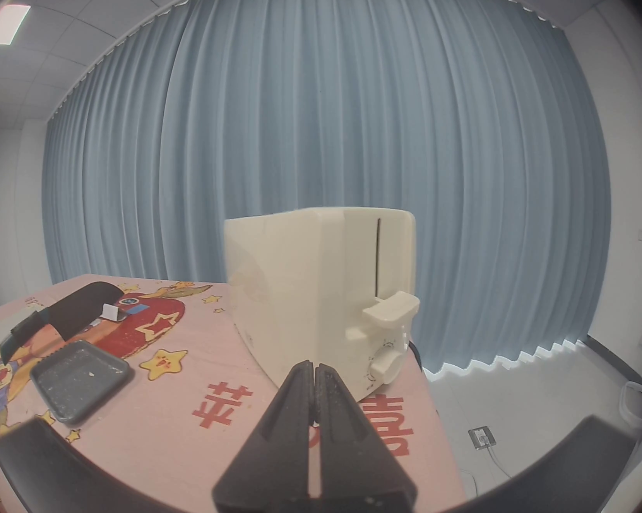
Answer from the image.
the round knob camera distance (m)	0.133
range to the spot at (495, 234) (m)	0.821
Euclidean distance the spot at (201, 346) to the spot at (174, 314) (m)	0.135
